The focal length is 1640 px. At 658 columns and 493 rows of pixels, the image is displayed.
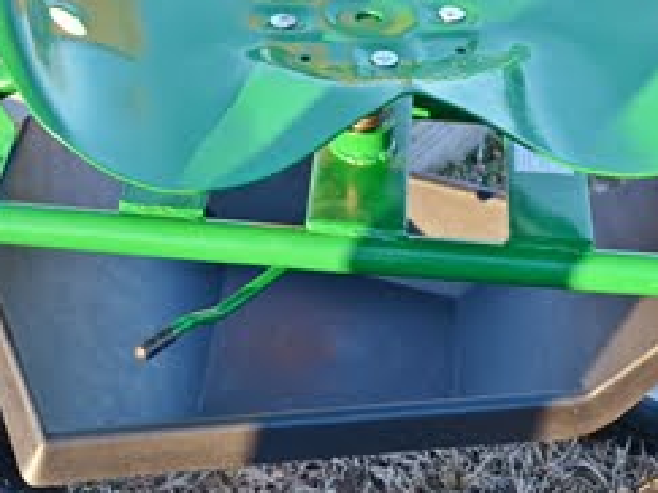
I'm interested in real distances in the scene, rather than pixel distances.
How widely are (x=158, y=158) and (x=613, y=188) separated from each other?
0.55 meters

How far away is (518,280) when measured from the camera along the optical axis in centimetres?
144

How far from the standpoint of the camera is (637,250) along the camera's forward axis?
1.61 meters

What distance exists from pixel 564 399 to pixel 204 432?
328mm

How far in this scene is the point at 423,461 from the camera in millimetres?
2007

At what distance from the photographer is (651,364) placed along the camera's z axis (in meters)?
1.50

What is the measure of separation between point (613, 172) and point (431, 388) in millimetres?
377

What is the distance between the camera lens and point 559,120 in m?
1.49

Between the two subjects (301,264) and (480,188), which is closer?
(301,264)

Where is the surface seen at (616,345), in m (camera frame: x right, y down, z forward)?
(0.27, 0.09, 1.54)

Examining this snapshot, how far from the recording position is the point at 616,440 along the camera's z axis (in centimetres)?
202

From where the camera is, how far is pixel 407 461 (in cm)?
200

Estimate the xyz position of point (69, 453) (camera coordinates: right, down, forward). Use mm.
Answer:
(-231, 185, 1460)

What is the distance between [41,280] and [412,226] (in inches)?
17.6

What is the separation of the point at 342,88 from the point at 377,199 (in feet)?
0.36

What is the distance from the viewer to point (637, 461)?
2.01 m

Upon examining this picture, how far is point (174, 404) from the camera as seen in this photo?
5.36 feet

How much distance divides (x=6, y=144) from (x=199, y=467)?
43cm

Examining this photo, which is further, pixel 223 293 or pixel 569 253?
pixel 223 293

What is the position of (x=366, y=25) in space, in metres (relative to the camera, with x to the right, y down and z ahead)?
(0.04, -0.22, 1.62)
